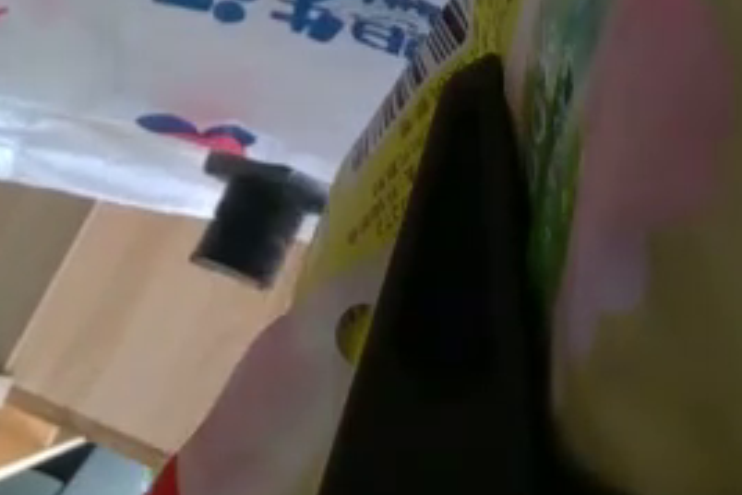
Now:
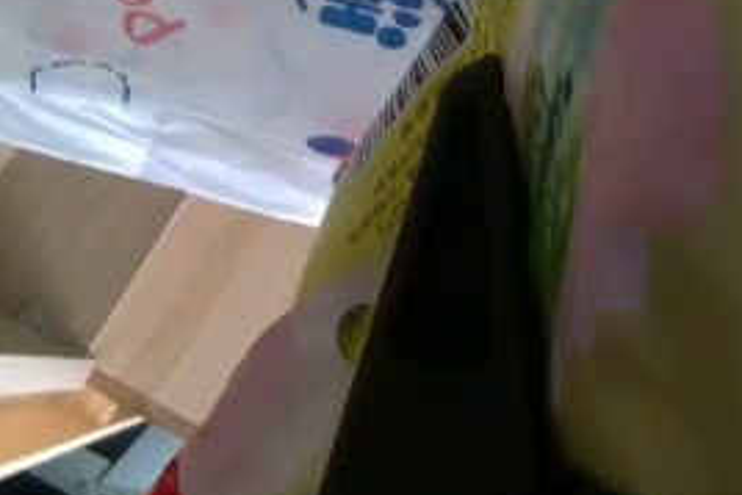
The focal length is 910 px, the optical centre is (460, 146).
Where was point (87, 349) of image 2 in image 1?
[2, 367]
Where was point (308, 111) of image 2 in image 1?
[143, 91]
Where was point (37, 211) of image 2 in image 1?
out of view
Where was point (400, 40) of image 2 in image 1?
[237, 14]
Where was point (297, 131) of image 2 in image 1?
[128, 111]
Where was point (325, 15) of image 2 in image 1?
out of view
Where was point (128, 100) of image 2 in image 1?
out of view
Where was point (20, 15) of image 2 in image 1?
out of view
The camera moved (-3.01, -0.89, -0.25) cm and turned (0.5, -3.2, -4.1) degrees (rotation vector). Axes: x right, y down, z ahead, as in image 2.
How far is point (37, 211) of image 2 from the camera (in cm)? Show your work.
Same point in image 1: out of view, so can't triangulate
Depth ≈ 73.7 cm
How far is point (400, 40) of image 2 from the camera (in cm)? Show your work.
Same point in image 1: (237, 14)
Lens distortion: small
Corrected for the turn = (237, 14) rotated by (-0.5, 3.2, 4.1) degrees = (300, 10)
Disparity in x = 300 - 400 = -100 px
Pixels from centre = 300 - 460 = -160 px
Depth = (focal length × move right - pixels from centre × move ahead) / disparity = (910 × (-3.01) - (-160) × (-0.25)) / (-100) = (-2739.1 - 40) / (-100) = -2779.1 / (-100) = 27.8 cm
